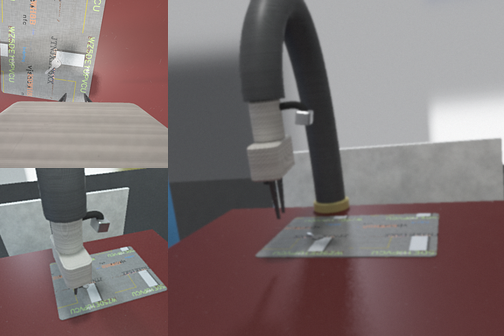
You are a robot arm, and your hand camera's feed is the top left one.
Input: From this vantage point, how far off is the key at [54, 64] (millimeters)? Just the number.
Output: 222
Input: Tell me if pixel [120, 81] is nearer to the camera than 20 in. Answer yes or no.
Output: yes
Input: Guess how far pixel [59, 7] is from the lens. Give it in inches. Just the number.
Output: 7.5
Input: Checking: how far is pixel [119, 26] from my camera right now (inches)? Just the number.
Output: 8.3
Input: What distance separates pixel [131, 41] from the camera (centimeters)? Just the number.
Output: 22.2
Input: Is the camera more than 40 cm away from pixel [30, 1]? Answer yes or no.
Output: no
